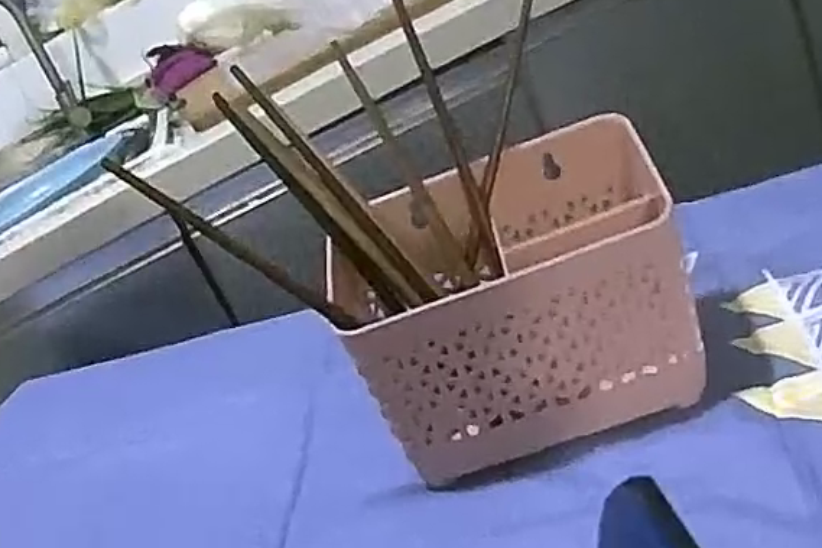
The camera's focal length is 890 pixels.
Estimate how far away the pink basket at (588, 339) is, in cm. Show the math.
True size ≈ 15.6 cm
Edges: (349, 354), (681, 248)
Apparent size = √((681 - 349)² + (354 - 248)²) = 349 px
Depth = focal length × true size / apparent size = 890 × 15.6 / 349 = 39.8 cm
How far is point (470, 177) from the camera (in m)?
0.441
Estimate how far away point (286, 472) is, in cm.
51.0
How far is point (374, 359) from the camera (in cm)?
40.2
